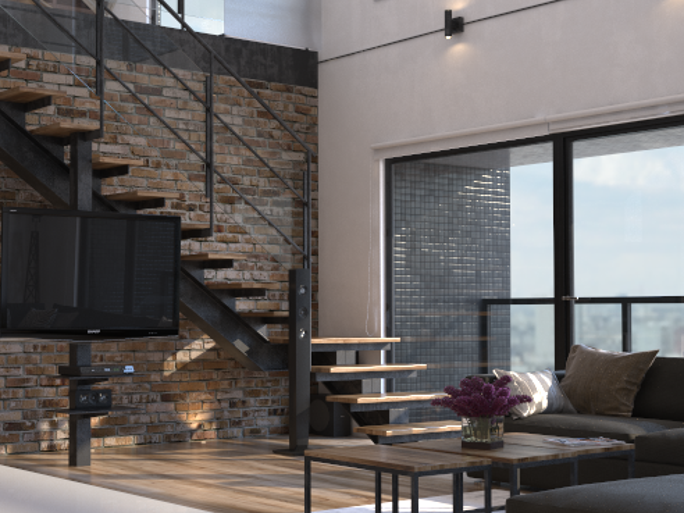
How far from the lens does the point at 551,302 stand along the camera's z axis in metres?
7.94

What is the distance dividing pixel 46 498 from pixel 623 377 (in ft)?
18.4

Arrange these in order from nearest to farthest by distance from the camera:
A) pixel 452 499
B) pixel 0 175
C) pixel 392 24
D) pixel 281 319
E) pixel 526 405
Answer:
1. pixel 452 499
2. pixel 526 405
3. pixel 0 175
4. pixel 281 319
5. pixel 392 24

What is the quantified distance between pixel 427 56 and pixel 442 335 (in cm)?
196

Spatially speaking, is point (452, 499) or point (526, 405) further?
point (526, 405)

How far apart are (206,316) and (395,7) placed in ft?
8.70

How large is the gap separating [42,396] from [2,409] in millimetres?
297

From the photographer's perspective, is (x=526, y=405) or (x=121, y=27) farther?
(x=121, y=27)

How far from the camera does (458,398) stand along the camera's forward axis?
5044mm

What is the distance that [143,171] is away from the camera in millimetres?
8540

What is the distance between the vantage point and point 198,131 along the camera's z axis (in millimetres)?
7689

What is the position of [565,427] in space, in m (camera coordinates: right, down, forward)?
(1.10, 0.85, 6.23)

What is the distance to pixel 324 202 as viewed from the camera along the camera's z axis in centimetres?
953

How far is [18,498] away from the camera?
1.34 m

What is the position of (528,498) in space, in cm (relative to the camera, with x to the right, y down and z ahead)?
(57, 74, 383)

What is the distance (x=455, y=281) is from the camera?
8566mm

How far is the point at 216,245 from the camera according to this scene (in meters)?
8.93

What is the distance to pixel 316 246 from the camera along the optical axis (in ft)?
31.3

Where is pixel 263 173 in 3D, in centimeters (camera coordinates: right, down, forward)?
(-51, -54, 802)

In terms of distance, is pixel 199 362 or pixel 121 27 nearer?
pixel 121 27

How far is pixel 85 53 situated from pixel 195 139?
0.90m

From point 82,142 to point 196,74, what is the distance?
876 millimetres

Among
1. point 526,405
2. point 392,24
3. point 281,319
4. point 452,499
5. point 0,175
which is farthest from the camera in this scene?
point 392,24
